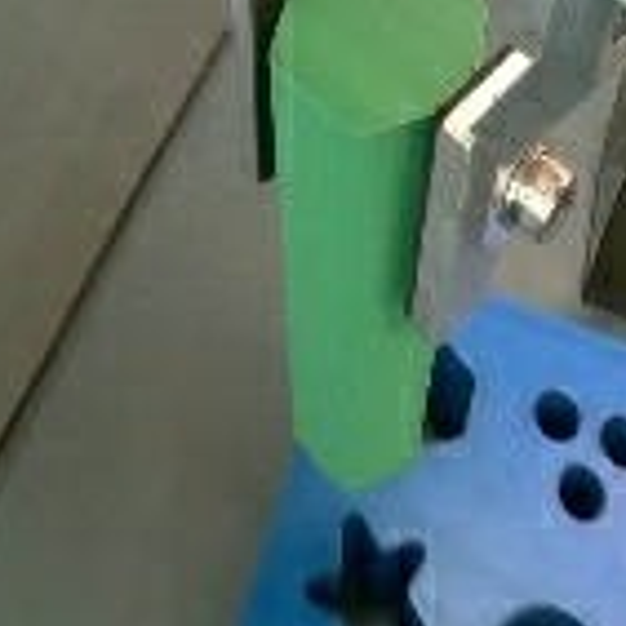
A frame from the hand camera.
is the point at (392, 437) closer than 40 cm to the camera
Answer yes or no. Yes.
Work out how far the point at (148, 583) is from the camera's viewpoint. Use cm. Estimated at 30.1 cm.
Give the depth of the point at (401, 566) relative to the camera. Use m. The depth is 0.268 m.
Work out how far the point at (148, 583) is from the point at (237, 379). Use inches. That's roughly 3.4 in.
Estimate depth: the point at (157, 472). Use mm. 326 mm or so.
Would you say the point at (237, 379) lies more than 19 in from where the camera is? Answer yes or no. No.
